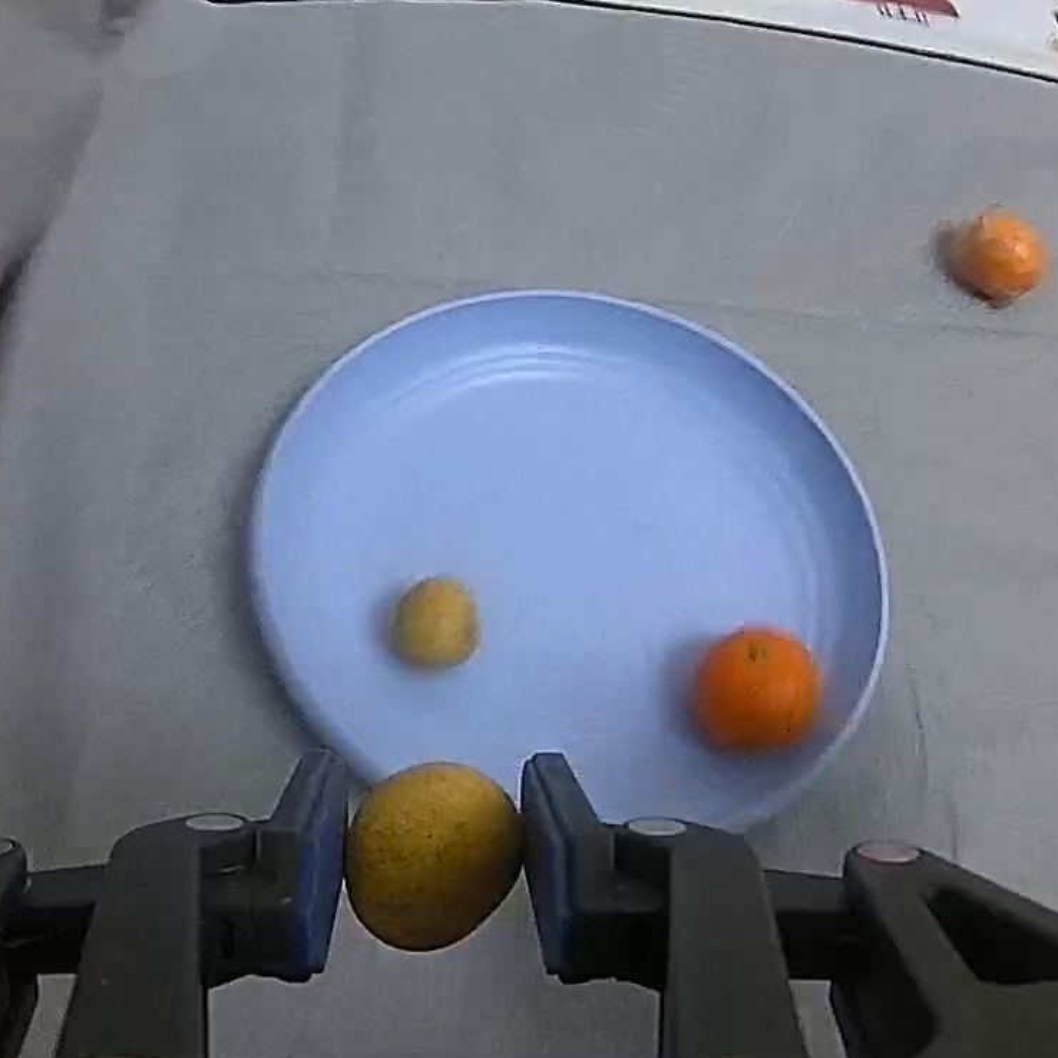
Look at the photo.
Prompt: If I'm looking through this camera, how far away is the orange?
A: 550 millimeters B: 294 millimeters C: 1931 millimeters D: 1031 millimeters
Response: B: 294 millimeters

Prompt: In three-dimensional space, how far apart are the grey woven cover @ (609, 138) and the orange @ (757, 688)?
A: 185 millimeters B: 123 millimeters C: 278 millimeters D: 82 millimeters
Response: C: 278 millimeters

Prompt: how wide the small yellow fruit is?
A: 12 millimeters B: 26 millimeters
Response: B: 26 millimeters

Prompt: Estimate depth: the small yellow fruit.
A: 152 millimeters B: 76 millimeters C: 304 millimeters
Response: C: 304 millimeters

